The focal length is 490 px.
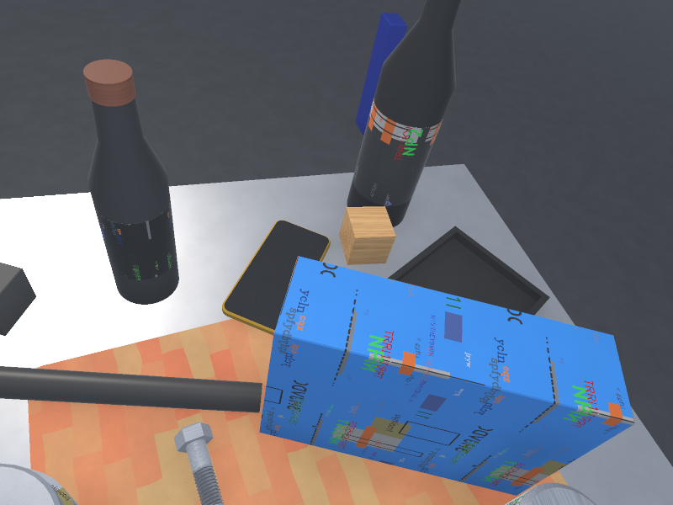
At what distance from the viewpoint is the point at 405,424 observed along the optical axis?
35.7 centimetres

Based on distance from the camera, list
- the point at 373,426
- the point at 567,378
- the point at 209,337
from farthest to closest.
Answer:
the point at 209,337, the point at 373,426, the point at 567,378

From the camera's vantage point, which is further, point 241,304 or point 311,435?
point 241,304

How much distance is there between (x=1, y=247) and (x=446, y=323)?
0.45m

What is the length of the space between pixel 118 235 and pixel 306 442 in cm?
23.4

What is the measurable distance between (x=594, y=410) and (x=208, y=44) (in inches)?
81.15

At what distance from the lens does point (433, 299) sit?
0.33m

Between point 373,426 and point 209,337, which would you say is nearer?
point 373,426

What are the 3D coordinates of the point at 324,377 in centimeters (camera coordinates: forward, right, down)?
(32.6, -0.8, 8.3)

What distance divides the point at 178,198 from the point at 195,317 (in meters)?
0.17

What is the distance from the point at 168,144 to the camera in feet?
5.13

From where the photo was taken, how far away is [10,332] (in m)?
0.44

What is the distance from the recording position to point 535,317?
0.34 metres

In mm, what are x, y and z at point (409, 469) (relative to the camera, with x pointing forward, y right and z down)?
(420, 62, 185)

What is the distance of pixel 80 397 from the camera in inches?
15.50

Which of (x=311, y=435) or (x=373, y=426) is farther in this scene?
(x=311, y=435)

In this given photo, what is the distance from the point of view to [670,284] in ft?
5.08

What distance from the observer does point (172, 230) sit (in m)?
0.44

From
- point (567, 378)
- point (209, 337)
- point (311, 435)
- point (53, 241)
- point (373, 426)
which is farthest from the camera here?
point (53, 241)

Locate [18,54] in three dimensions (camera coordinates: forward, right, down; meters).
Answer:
(1.734, -1.126, -0.701)

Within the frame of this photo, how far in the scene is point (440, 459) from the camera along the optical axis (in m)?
0.39

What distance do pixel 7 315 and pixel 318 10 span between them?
2312 mm

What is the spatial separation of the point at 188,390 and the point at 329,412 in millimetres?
124
